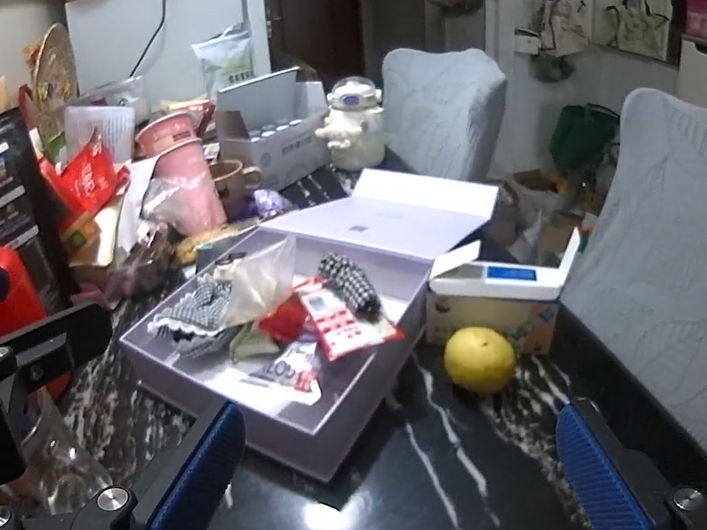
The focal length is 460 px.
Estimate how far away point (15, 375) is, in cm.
8.6
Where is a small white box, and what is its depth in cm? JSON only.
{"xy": [496, 302], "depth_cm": 38.3}
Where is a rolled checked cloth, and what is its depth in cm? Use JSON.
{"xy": [348, 280], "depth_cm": 37.6}
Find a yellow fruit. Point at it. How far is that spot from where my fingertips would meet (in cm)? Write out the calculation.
Where the fingertips would meet: pixel (405, 402), depth ≈ 12.9 cm
Yellow fruit: pixel (479, 359), depth ≈ 34.3 cm
Forward = object depth − fingertip depth = 34.3 − 12.9 = 21.4 cm
Right of the fingertips ≈ 5.9 cm
Down from the fingertips ≈ 2.7 cm
Distance = √(forward² + right² + down²) = √(21.4² + 5.9² + 2.7²) = 22.4 cm
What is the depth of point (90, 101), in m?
0.56
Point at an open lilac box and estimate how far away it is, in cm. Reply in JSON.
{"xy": [330, 442], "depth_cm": 29.7}
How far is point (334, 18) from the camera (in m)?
3.41
